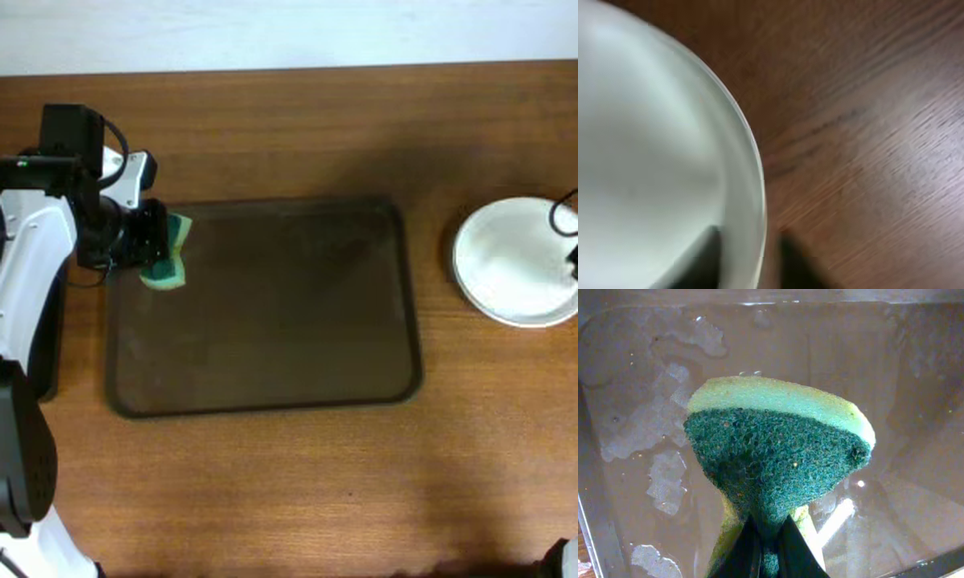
Is the spot at 821,82 in front of the spot at 843,221, as seen from the camera? Write 1 for yes and 0 for no.
1
If you measured straight from the plate at pixel 614,144 to the spot at 843,221 with a ruler, what would you get?
150 millimetres
distance from camera to the plate at pixel 614,144?
151 millimetres
Find the distance between the spot at 826,179 and the camera.
163 millimetres
how far the spot at 848,250 from the spot at 821,82
111 millimetres
Checking: how far is the spot at 750,214 from my camera right now?
166 millimetres
Compute the depth of the spot at 936,137 in camera coordinates.
158 millimetres
